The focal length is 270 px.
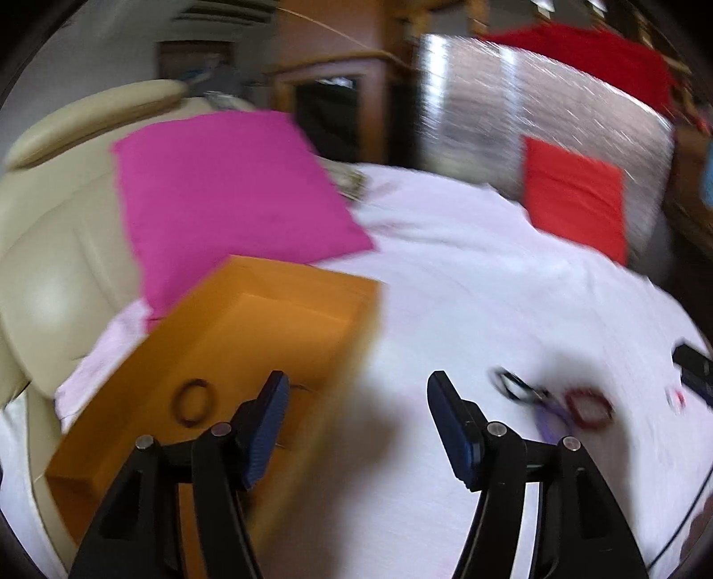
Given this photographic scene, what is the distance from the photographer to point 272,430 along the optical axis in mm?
85

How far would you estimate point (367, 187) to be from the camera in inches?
20.70

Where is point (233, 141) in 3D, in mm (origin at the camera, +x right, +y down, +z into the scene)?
(-192, -258, 341)

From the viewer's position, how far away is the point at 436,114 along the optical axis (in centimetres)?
75.8

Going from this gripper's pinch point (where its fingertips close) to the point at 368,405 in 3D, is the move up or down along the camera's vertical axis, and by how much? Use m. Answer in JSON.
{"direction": "down", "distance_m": 0.050}

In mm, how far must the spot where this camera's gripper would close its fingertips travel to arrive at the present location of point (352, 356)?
72

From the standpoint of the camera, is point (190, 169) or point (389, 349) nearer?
point (389, 349)

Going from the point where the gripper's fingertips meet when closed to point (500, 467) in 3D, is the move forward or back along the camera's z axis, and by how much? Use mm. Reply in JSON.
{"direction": "back", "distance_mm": 75}

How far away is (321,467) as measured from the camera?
0.18 m

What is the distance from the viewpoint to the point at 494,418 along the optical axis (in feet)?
0.68

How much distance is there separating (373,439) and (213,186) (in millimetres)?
358

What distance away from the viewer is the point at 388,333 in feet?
0.96

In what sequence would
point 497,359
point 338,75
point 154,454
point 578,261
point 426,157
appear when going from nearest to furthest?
point 154,454, point 497,359, point 578,261, point 338,75, point 426,157

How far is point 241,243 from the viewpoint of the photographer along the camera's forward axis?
0.32 m

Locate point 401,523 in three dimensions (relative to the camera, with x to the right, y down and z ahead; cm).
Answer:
(3.2, 15.1, 14.3)

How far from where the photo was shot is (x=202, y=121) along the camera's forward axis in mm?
322

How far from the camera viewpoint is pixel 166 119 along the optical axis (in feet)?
1.42

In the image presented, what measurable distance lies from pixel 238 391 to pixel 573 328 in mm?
416

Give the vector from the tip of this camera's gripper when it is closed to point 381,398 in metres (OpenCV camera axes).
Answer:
(0.023, 0.046, 0.098)

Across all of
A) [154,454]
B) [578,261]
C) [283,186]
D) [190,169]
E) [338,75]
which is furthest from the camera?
[338,75]

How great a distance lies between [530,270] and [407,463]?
15.98 inches

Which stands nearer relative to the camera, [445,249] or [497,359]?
[497,359]

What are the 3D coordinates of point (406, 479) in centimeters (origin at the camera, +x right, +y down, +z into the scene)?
(3.8, 12.8, 17.1)

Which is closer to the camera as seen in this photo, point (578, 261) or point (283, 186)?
point (283, 186)

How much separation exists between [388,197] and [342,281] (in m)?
0.34

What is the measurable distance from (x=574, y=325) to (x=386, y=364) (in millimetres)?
280

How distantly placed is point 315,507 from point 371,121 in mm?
892
